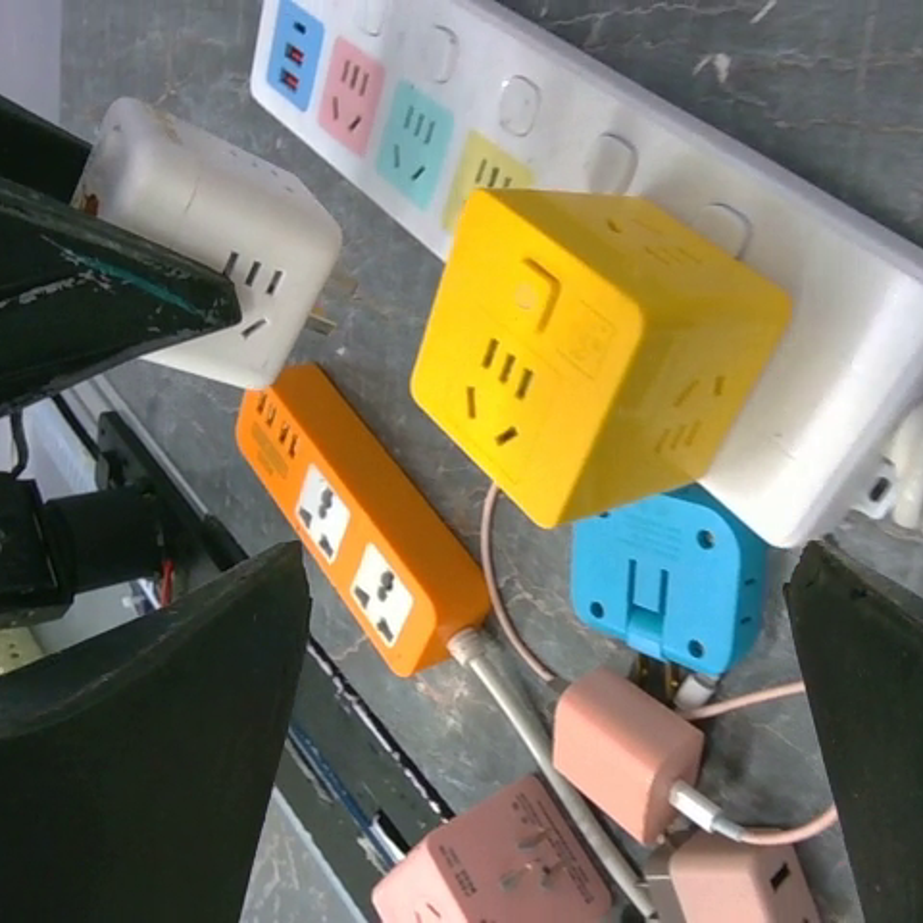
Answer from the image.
Interpolating halfway from the blue adapter @ x=666, y=552 toward the white power strip @ x=433, y=95, is the new point to the left or right of where you started? left
Is the left half of the image free of the blue adapter @ x=666, y=552? yes
Exchanging the orange power strip @ x=383, y=547 with the yellow cube adapter @ x=604, y=327, does the yellow cube adapter @ x=604, y=327 travel toward the image's right or left side? left
Does the yellow cube adapter @ x=604, y=327 fall short of being as close to the camera as the white power strip @ x=433, y=95? no
If this photo were printed on thin paper and viewed from the printed side, on which side would the yellow cube adapter @ x=604, y=327 be: left or right? right
If pixel rows were numbered from the bottom of the photo upward, which of the yellow cube adapter @ x=604, y=327 or the white power strip @ x=433, y=95 would sit on a higher-numbered row? the white power strip
